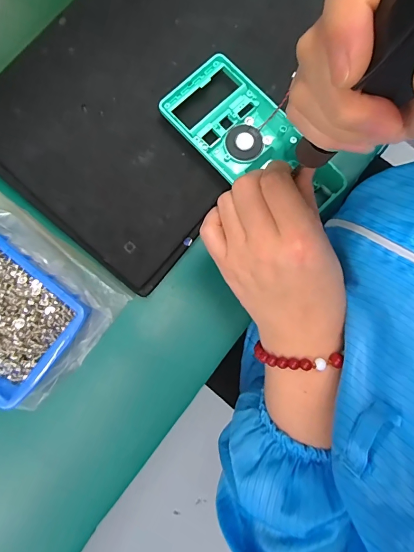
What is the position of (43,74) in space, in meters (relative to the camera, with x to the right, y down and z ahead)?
(-0.163, -0.201, 0.316)

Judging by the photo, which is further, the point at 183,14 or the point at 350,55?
the point at 183,14

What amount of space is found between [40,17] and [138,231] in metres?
0.332

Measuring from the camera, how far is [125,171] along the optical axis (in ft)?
1.055

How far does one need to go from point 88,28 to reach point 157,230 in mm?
219

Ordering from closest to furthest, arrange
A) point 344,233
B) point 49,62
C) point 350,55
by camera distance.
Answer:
1. point 350,55
2. point 344,233
3. point 49,62

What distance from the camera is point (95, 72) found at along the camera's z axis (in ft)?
1.048

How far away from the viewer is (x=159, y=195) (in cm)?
32.3

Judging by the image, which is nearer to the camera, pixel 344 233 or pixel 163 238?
pixel 344 233

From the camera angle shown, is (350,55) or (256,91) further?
(256,91)

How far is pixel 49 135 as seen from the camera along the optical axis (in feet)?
1.049

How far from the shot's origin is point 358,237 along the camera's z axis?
27.8cm

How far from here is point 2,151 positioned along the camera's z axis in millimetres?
319

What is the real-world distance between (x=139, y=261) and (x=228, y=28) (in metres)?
0.249

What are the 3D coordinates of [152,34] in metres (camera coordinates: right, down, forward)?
(-0.056, -0.245, 0.323)

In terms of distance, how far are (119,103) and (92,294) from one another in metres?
0.186

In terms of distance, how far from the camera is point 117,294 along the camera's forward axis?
0.339 m

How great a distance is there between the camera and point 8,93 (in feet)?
1.024

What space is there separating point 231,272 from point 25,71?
0.285 meters

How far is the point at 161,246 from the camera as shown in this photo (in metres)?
0.324

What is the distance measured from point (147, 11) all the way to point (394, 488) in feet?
1.379

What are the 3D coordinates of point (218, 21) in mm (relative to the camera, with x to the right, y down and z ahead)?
(11, -259, 326)

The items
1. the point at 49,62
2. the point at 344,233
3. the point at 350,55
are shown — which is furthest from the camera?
the point at 49,62
